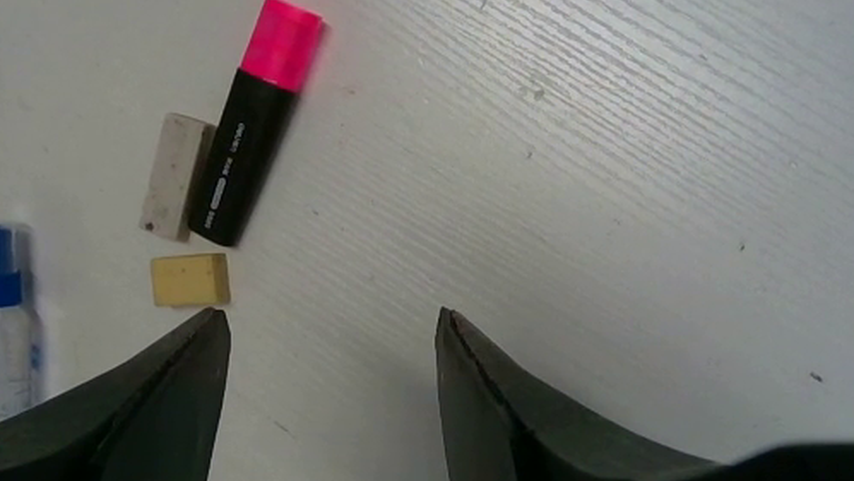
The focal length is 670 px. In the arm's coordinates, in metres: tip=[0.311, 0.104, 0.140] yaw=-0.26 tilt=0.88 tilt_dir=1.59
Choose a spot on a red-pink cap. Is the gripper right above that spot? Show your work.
Red-pink cap: pixel (284, 38)
Where the gripper would land: (443, 275)
Error right in the picture ≈ -0.062 m
Error up in the picture ≈ 0.094 m
Picture right, in the arm's axes = (cos(yaw), sin(yaw)) = (cos(-0.26), sin(-0.26)) = (0.966, -0.257)
Picture up, in the arm's axes = (-sin(yaw), cos(yaw)) = (0.257, 0.966)
Move = error right × picture right + error up × picture up = -0.062 × (0.966, -0.257) + 0.094 × (0.257, 0.966) = (-0.036, 0.107) m
Target = tip + move = (0.311, 0.104) + (-0.036, 0.107) = (0.275, 0.211) m
Distance to move = √((-0.036)² + 0.107²) = 0.113 m
Lined up (within 0.02 m)? 0.113 ≥ 0.02, so no
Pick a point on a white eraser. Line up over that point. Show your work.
White eraser: pixel (185, 137)
Where the gripper would land: (443, 275)
Error right in the picture ≈ -0.111 m
Error up in the picture ≈ 0.056 m
Picture right, in the arm's axes = (cos(yaw), sin(yaw)) = (cos(-0.26), sin(-0.26)) = (0.966, -0.257)
Picture up, in the arm's axes = (-sin(yaw), cos(yaw)) = (0.257, 0.966)
Move = error right × picture right + error up × picture up = -0.111 × (0.966, -0.257) + 0.056 × (0.257, 0.966) = (-0.093, 0.083) m
Target = tip + move = (0.311, 0.104) + (-0.093, 0.083) = (0.218, 0.187) m
Distance to move = √((-0.093)² + 0.083²) = 0.125 m
Lined up to begin with (within 0.02 m)? 0.125 ≥ 0.02, so no
